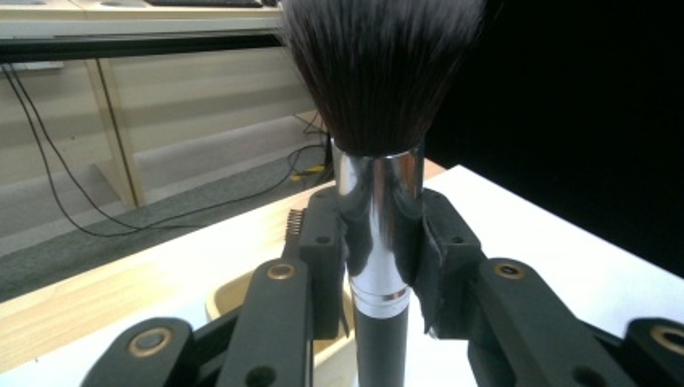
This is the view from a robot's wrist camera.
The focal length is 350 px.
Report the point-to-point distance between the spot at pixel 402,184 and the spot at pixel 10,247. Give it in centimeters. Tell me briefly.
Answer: It comes to 160.0 cm.
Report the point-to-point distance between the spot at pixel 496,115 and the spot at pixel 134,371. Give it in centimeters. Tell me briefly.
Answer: It comes to 119.5 cm.
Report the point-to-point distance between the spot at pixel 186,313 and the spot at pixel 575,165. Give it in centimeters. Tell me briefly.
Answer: It comes to 102.6 cm.
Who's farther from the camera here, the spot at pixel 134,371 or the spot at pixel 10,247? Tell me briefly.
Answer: The spot at pixel 10,247, I'd say.
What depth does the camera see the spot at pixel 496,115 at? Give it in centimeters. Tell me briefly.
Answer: Maybe 109.5 cm.
